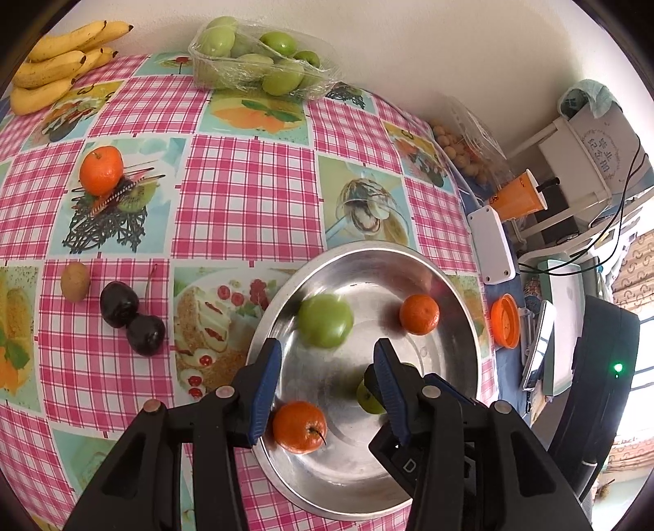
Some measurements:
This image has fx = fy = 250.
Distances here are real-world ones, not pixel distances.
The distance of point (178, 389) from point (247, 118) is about 254 millimeters.
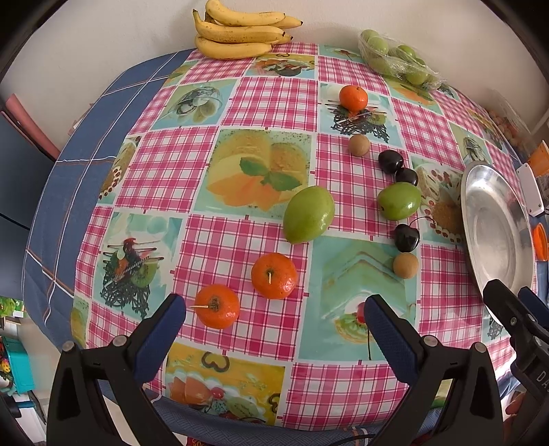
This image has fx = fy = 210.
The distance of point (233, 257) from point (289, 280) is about 62 millimeters.
